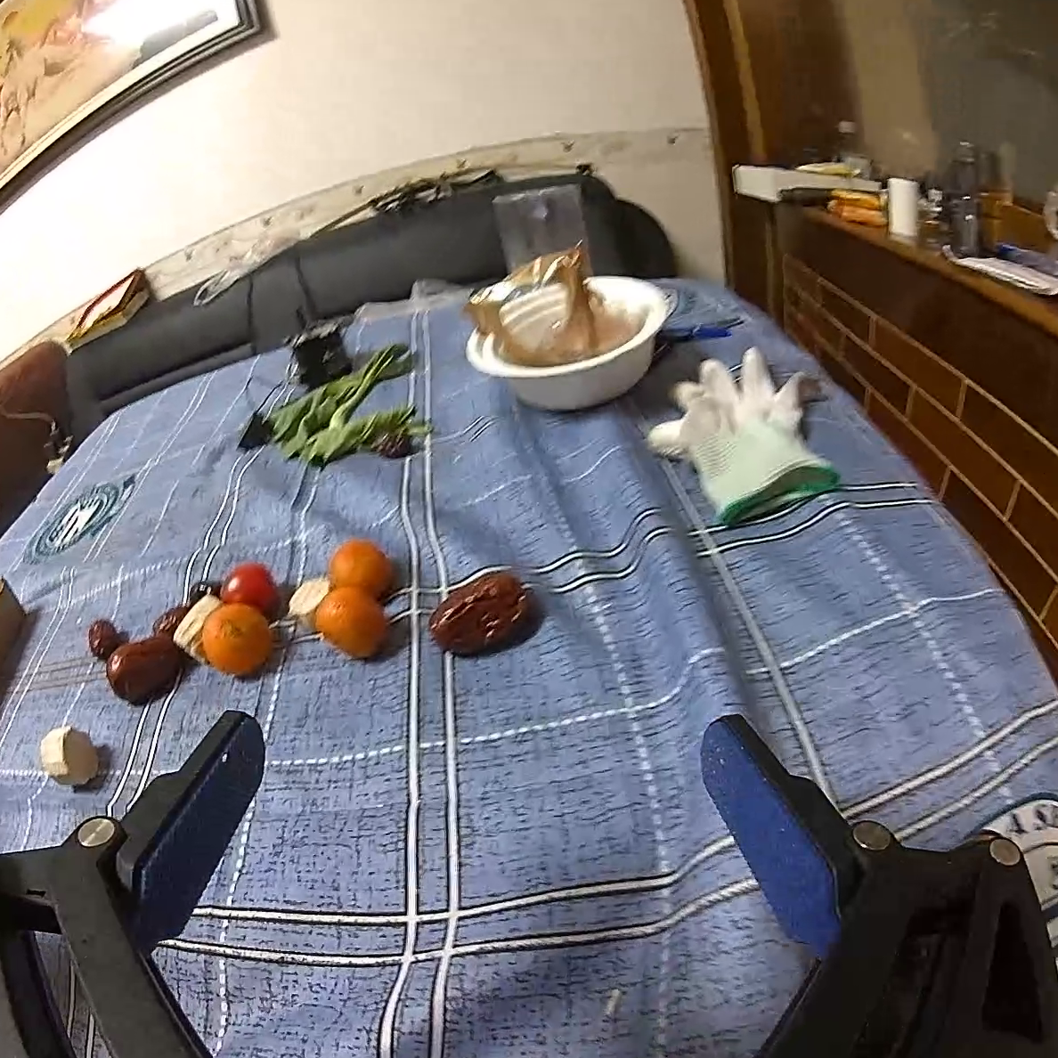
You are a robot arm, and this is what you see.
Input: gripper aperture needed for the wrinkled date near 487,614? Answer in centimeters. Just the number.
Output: 3.1
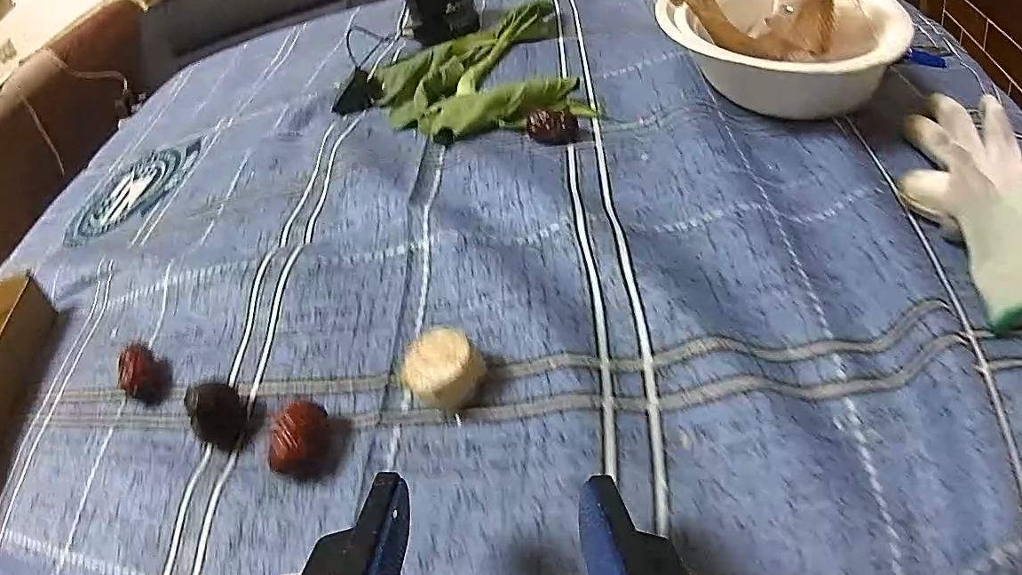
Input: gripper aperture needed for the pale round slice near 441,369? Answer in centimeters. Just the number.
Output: 2.9
